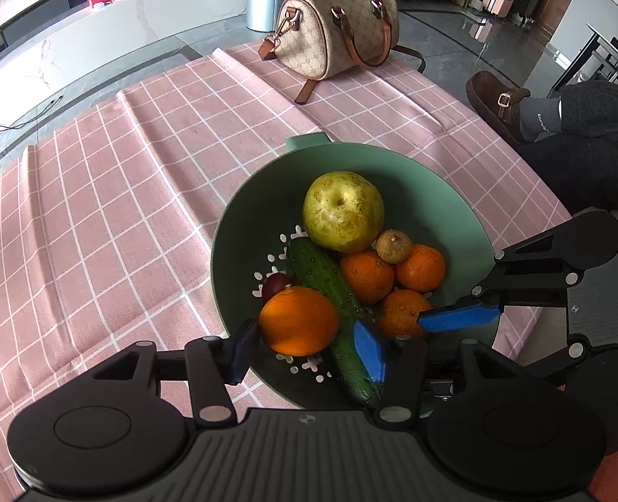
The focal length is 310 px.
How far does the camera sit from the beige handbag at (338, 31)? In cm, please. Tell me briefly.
The z-distance from the camera to the beige handbag at (338, 31) is 33.5 centimetres.
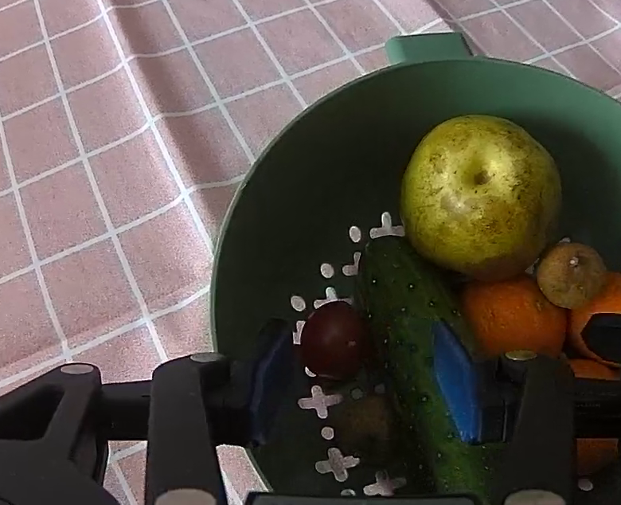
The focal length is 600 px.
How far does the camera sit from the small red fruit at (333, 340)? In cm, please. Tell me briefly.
The z-distance from the camera to the small red fruit at (333, 340) is 22.1 centimetres.
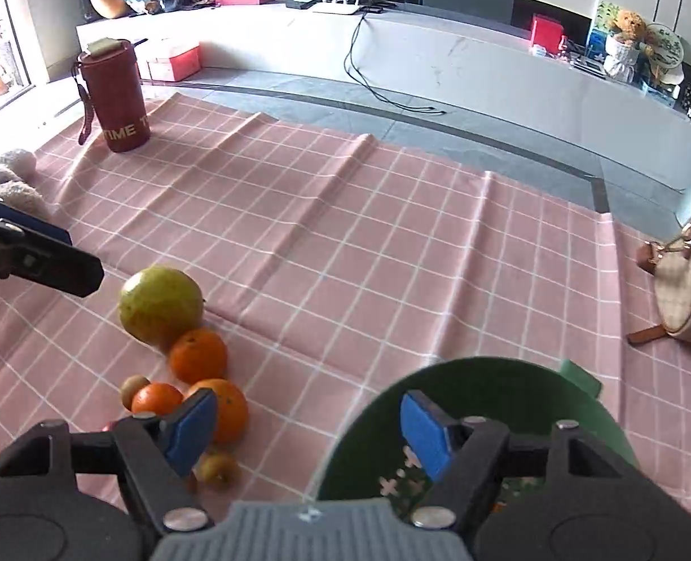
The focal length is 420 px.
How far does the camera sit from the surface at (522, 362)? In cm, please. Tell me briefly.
The z-distance from the camera to the surface at (522, 362) is 23.7 centimetres.
